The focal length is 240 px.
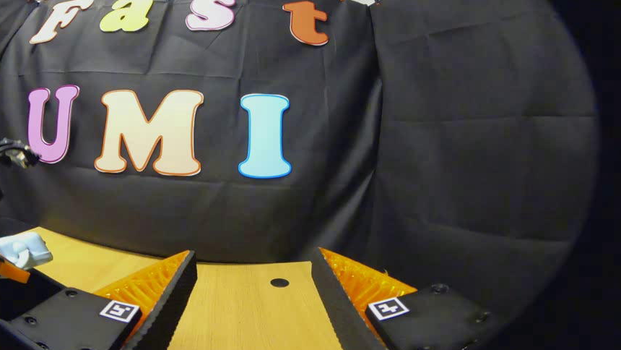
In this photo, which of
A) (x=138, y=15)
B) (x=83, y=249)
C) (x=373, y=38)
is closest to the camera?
(x=83, y=249)

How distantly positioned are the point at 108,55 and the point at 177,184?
0.613 meters

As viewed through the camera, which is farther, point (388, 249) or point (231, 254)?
point (388, 249)

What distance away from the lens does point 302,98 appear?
796mm

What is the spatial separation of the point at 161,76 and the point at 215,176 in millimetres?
429

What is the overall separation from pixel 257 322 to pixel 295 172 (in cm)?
54.1

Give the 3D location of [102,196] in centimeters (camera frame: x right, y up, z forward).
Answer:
(-64.1, -10.3, 51.4)

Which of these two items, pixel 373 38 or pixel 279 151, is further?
pixel 373 38

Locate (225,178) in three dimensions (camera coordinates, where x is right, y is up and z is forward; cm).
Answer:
(-26.5, -1.8, 69.5)

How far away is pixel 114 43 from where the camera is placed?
0.480 metres

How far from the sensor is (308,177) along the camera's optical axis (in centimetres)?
80.8

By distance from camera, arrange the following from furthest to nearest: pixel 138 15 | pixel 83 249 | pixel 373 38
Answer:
pixel 373 38 > pixel 138 15 > pixel 83 249

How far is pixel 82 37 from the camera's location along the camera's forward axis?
40.2 cm

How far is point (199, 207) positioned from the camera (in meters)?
0.664

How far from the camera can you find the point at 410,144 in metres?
0.845

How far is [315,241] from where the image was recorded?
88.6 cm

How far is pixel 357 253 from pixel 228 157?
2.365 ft

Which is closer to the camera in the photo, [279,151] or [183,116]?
[183,116]

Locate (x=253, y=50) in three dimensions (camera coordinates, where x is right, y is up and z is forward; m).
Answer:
(-0.186, 0.512, 0.715)

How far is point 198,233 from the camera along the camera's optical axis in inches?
26.31

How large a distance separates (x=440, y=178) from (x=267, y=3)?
1.043 m

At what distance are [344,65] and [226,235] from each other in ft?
2.882

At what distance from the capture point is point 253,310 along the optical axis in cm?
47.7
